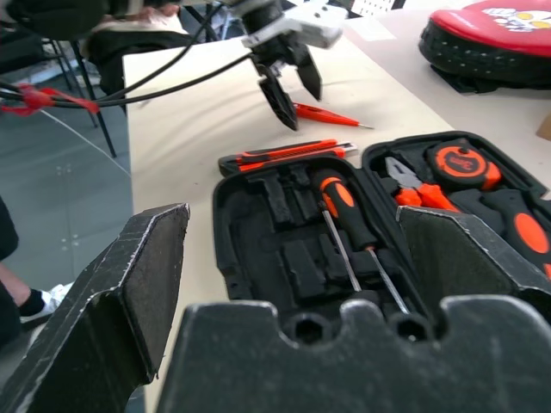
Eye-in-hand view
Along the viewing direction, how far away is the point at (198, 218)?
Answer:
approx. 330 millimetres
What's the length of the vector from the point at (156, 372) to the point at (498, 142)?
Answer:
approx. 444 millimetres
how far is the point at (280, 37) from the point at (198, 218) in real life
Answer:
approx. 205 millimetres
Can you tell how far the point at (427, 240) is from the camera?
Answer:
approx. 86 millimetres
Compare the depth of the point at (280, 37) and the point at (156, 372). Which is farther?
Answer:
the point at (280, 37)
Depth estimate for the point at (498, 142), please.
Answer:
approx. 391 millimetres
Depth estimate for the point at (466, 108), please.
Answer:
approx. 441 millimetres
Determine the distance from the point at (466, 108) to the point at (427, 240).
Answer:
approx. 435 millimetres
